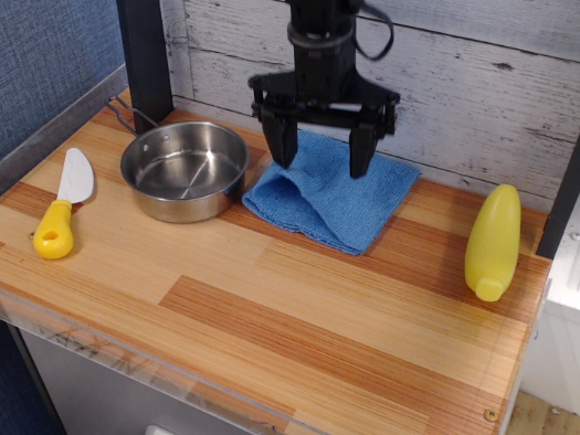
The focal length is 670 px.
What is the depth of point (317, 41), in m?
0.395
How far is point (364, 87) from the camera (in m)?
0.436
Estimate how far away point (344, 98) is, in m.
0.430
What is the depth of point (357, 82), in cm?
44.0
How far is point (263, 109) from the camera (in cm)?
45.4
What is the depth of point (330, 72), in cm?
41.4
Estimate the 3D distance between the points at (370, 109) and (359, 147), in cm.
2.6
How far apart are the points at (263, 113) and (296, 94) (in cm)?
2.9
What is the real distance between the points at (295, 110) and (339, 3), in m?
0.087
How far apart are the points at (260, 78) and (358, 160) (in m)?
0.086
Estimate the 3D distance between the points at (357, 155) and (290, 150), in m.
0.059
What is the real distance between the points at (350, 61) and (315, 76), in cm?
3.6
